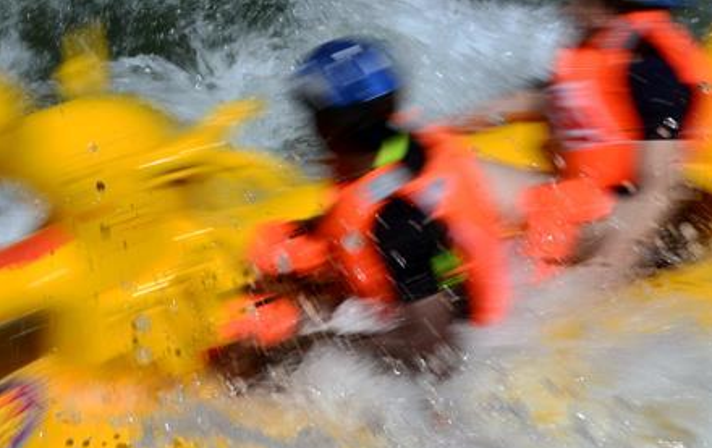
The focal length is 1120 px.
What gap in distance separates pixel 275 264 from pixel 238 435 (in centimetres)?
42

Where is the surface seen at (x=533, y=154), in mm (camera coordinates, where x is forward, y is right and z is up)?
(3431, 517, 204)

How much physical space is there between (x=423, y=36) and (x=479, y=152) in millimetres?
2061

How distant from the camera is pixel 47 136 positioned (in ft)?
8.16

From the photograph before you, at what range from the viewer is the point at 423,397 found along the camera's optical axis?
2.81m

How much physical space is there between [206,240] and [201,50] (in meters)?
2.84

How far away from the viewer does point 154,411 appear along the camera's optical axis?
2595mm

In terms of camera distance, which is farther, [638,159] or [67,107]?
[638,159]

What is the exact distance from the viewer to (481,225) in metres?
2.66

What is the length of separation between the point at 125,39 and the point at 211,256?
118 inches

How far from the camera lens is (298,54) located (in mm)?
5258

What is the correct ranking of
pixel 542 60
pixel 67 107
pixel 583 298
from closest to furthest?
1. pixel 67 107
2. pixel 583 298
3. pixel 542 60

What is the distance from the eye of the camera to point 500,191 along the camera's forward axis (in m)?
3.17

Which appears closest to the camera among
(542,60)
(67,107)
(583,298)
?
(67,107)

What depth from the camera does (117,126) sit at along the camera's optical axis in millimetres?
2525

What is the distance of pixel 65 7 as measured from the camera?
548 cm

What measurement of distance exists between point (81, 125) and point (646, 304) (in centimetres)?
158

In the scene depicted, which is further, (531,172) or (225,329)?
(531,172)

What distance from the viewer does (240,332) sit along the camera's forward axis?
2673 mm

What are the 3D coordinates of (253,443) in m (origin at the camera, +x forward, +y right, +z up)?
(2.65, -0.24, -0.52)

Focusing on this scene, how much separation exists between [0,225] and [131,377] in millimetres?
1880

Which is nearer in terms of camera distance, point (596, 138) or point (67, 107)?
point (67, 107)

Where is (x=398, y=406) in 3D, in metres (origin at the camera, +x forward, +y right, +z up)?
(2.80, 0.10, -0.45)
